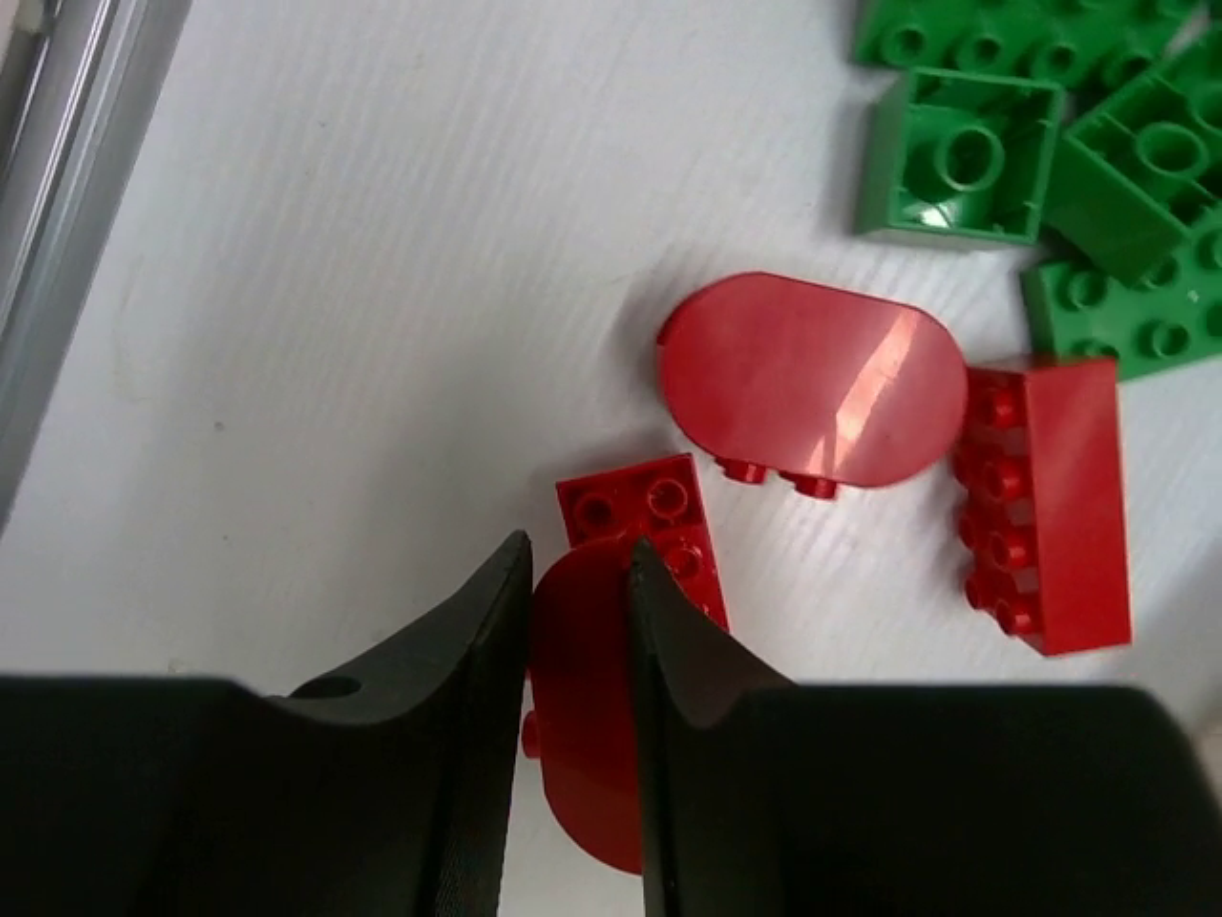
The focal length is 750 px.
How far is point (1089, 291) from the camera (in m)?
0.168
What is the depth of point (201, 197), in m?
0.174
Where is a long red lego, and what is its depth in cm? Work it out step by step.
Location: (1037, 457)
Edge pixels: (1031, 362), (1048, 654)
Apparent size = √((1048 - 1031)² + (654 - 362)²) = 292 px
Actual size ≈ 6.3 cm
Depth = focal length × actual size / apparent size = 750 × 6.3 / 292 = 16.2 cm
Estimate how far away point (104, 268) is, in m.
0.177
